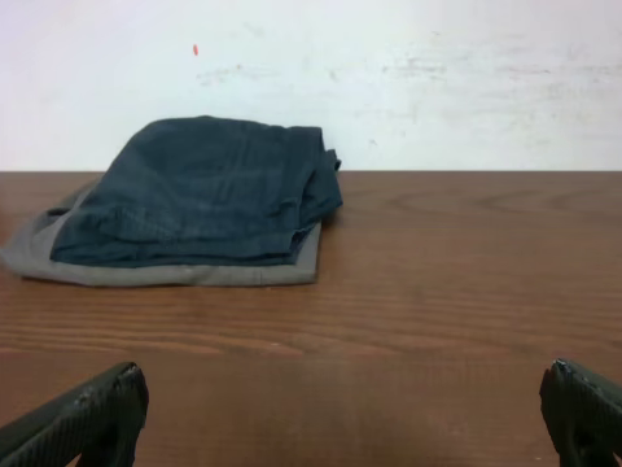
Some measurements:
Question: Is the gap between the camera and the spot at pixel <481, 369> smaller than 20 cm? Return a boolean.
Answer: False

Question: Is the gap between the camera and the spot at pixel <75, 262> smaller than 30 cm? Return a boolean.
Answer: False

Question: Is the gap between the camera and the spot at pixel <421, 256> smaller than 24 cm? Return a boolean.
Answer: False

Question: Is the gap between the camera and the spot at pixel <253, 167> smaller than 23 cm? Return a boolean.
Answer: False

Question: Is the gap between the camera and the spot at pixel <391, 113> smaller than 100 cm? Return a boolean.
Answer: True

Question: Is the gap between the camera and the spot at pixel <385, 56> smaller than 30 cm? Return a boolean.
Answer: False

